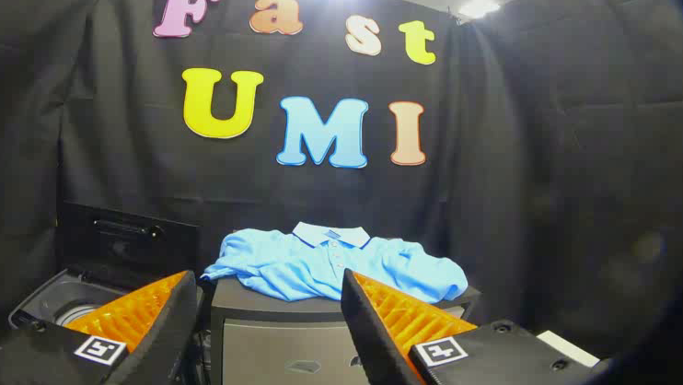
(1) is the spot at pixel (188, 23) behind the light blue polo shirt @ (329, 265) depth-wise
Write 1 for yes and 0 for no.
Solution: 1
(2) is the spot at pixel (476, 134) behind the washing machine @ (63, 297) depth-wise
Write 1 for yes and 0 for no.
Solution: 1
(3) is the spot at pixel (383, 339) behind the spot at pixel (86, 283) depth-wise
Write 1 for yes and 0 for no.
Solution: 0
